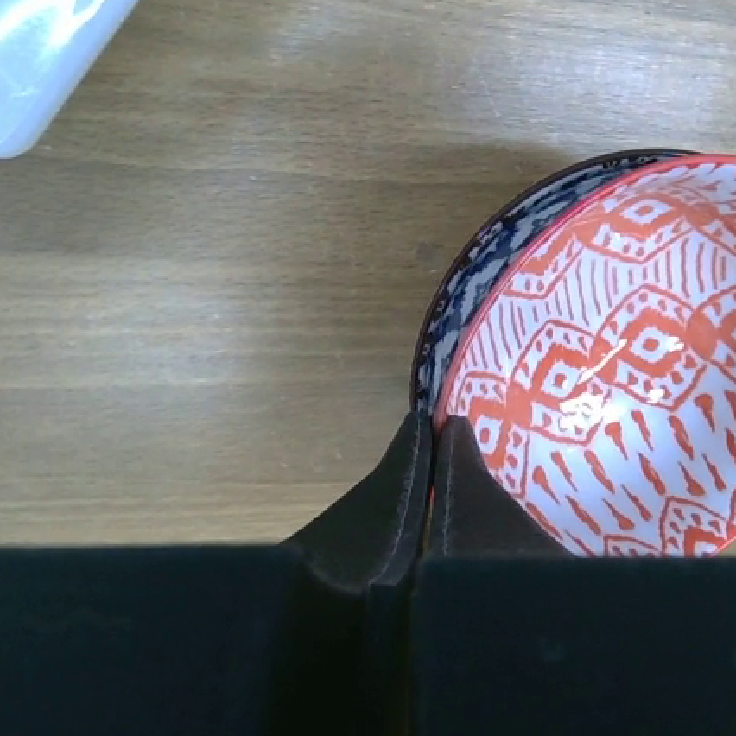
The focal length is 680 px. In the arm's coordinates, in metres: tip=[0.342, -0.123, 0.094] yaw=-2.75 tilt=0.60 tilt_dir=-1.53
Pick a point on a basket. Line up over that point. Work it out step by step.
Basket: pixel (16, 26)
Where the gripper would land: (394, 330)
Error right in the image ≈ -0.060 m
Error up in the image ≈ 0.077 m
Image right, in the arm's axes = (cos(yaw), sin(yaw)) = (cos(-2.75), sin(-2.75)) = (-0.924, -0.382)
Image up, in the arm's axes = (-sin(yaw), cos(yaw)) = (0.382, -0.924)
Move = error right × image right + error up × image up = -0.060 × (-0.924, -0.382) + 0.077 × (0.382, -0.924) = (0.085, -0.048) m
Goal = tip + move = (0.342, -0.123) + (0.085, -0.048) = (0.427, -0.171) m
Length of the move = √(0.085² + (-0.048)²) = 0.098 m
Lined up to begin with (within 0.02 m)? 0.098 ≥ 0.02, so no
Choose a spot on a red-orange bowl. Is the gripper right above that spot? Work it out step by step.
Red-orange bowl: pixel (655, 372)
Where the gripper would land: (394, 330)
Error right in the image ≈ 0.073 m
Error up in the image ≈ -0.006 m
Image right, in the arm's axes = (cos(yaw), sin(yaw)) = (cos(-2.75), sin(-2.75)) = (-0.924, -0.382)
Image up, in the arm's axes = (-sin(yaw), cos(yaw)) = (0.382, -0.924)
Move = error right × image right + error up × image up = 0.073 × (-0.924, -0.382) + (-0.006) × (0.382, -0.924) = (-0.070, -0.022) m
Goal = tip + move = (0.342, -0.123) + (-0.070, -0.022) = (0.272, -0.145) m
Length of the move = √((-0.070)² + (-0.022)²) = 0.073 m
Lined up (within 0.02 m)? 0.073 ≥ 0.02, so no
